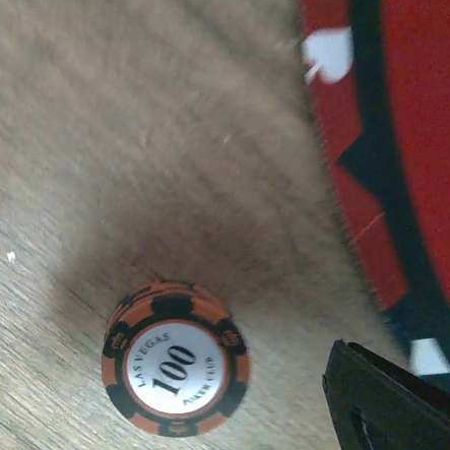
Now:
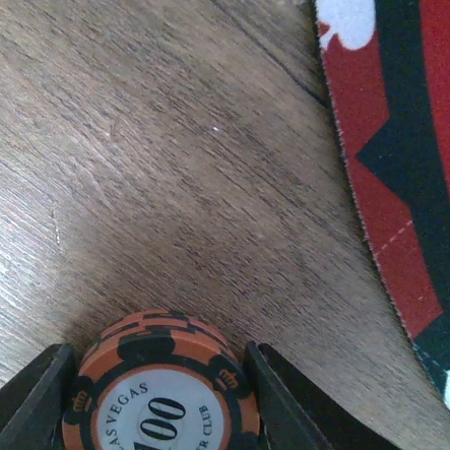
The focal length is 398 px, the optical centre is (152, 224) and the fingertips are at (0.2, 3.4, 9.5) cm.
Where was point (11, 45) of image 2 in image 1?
[75, 73]
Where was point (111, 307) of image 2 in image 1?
[140, 275]
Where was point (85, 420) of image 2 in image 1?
[119, 355]
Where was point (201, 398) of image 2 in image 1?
[209, 350]
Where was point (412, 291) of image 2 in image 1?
[384, 271]
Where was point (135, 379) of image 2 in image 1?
[161, 329]
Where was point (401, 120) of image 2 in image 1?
[371, 136]
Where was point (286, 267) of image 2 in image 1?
[281, 249]
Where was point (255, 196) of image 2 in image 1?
[257, 192]
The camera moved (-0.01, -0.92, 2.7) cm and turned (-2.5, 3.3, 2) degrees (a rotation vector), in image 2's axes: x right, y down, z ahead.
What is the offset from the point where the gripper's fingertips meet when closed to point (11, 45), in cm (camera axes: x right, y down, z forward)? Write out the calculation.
Match in image 1: (75, 73)
Lens distortion: small
With the camera's turn undone = (75, 73) rotated by (2.5, -3.3, -2) degrees = (44, 54)
Disparity in x = 44 - 11 = 33 px
Pixels from centre = 44 - 152 = -108 px
Depth = (focal length × move right - pixels from centre × move ahead) / disparity = (398 × (-0.01) - (-108) × 2.7) / 33 = (-3.98 - (-291.6)) / 33 = 287.62 / 33 = 8.7 cm
Right of the camera = (x - centre x) × depth / focal length = (11 - 152) × 8.7 / 398 = -3.1 cm
Down from the camera = (y - centre y) × depth / focal length = (45 - 224) × 8.7 / 398 = -3.9 cm
Offset = (right, down, depth) - fingertips = (-3.1, -3.9, 8.7) - (0.2, 3.4, 9.5) = (-3.3, -7.3, -0.8) cm
Is that point where the fingertips would close? no
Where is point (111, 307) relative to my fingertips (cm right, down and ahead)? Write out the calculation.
Match in image 1: (140, 275)
Lens distortion: small
With the camera's turn undone = (140, 275) rotated by (2.5, -3.3, -2) degrees = (119, 258)
Disparity in y = 258 - 307 = -49 px
Pixels from centre = 258 - 224 = 34 px
Depth = (focal length × move down - pixels from centre × move ahead) / disparity = (398 × (-0.92) - 34 × 2.7) / (-49) = (-366.16 - 91.8) / (-49) = -457.96 / (-49) = 9.3 cm
Right of the camera = (x - centre x) × depth / focal length = (111 - 152) × 9.3 / 398 = -1.0 cm
Down from the camera = (y - centre y) × depth / focal length = (307 - 224) × 9.3 / 398 = 1.9 cm
Offset = (right, down, depth) - fingertips = (-1.0, 1.9, 9.3) - (0.2, 3.4, 9.5) = (-1.2, -1.5, -0.2) cm
Is that point where the fingertips would close? maybe
